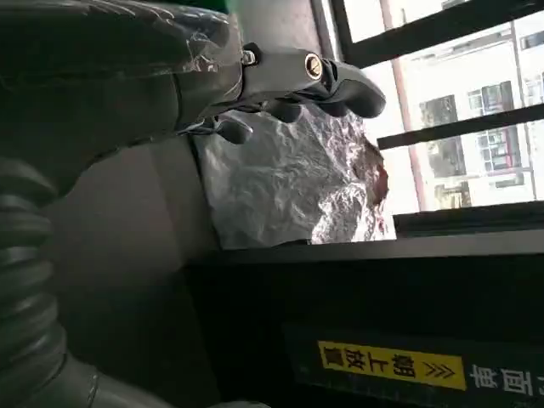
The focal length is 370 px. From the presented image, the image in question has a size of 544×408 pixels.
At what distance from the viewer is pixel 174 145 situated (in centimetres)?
34.7

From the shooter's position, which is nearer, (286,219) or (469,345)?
(469,345)

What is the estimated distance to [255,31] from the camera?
486 mm

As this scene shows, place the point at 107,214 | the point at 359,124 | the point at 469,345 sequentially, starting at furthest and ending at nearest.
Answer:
the point at 359,124 → the point at 107,214 → the point at 469,345

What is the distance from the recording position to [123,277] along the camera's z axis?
28.6 cm

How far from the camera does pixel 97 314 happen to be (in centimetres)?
26.6

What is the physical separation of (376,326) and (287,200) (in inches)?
7.71

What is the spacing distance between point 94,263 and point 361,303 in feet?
0.627

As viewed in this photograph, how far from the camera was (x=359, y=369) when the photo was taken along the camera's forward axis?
24.8cm

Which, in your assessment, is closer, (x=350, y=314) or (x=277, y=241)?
(x=350, y=314)

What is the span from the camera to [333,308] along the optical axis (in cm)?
24.9

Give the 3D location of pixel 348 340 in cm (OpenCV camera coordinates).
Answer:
(5.3, 9.5, 24.8)

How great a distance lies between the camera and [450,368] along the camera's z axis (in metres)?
0.211

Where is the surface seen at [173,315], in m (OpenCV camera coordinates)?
(-0.083, 0.096, 0.317)

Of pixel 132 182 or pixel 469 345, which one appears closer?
pixel 469 345

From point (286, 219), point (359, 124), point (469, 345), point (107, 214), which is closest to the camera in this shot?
point (469, 345)

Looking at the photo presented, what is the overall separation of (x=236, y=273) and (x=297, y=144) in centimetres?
19.9

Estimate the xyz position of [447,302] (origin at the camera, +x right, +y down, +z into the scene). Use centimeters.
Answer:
(10.2, 5.7, 20.3)

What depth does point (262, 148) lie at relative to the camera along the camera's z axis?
40.8cm

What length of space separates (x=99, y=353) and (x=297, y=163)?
0.886ft

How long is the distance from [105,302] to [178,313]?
0.222 ft

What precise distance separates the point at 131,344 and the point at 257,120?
25.9 centimetres

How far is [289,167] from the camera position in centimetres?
41.6
